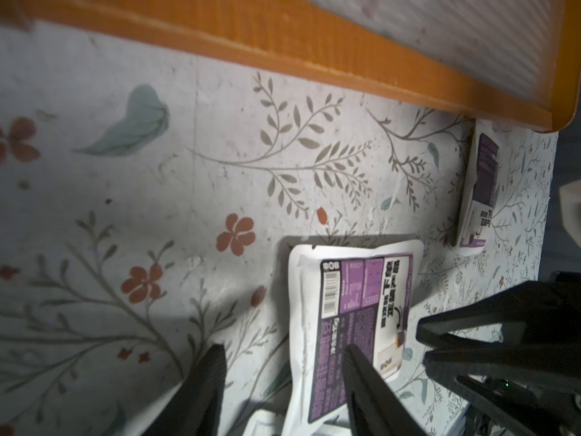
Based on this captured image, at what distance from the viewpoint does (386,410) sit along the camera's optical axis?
0.210ft

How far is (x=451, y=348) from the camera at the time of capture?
0.488 feet

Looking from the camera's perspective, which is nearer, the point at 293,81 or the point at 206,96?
the point at 206,96

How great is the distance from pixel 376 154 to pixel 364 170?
14 millimetres

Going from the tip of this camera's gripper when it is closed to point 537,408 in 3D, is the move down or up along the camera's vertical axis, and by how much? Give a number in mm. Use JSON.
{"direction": "down", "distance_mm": 45}

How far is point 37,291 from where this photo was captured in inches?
2.56

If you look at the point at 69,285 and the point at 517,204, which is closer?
the point at 69,285

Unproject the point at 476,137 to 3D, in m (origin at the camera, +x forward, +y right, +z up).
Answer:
(0.209, 0.155, 0.063)

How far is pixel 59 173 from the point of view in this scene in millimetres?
65

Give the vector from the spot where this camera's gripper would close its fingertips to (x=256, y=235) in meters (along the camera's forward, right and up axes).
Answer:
(0.010, -0.012, 0.043)

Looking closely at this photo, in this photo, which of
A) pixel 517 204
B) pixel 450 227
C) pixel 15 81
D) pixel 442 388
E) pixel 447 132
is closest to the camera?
pixel 15 81

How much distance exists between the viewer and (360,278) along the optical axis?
0.462 ft

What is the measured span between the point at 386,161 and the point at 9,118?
0.16m

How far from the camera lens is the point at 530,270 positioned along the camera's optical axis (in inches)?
18.23

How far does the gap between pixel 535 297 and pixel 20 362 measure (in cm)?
24.8

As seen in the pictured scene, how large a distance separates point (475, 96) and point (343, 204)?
4.61 inches

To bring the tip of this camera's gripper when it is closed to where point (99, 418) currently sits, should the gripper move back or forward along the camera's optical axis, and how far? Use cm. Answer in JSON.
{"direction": "back", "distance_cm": 1.8}

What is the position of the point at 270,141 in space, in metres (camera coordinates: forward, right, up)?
(0.104, -0.009, 0.030)

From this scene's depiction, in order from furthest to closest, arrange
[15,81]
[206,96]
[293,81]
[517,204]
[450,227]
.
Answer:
[517,204]
[450,227]
[293,81]
[206,96]
[15,81]

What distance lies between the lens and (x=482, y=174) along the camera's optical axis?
218mm

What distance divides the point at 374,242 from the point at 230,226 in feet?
0.33

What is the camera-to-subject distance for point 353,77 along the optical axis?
9.4 centimetres

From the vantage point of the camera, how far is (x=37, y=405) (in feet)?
0.22

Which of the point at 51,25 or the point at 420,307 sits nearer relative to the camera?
the point at 51,25

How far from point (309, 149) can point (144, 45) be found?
7.2cm

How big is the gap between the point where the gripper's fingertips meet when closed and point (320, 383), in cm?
4.8

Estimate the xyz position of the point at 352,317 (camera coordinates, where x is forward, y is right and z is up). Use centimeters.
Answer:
(13.9, 3.4, -5.2)
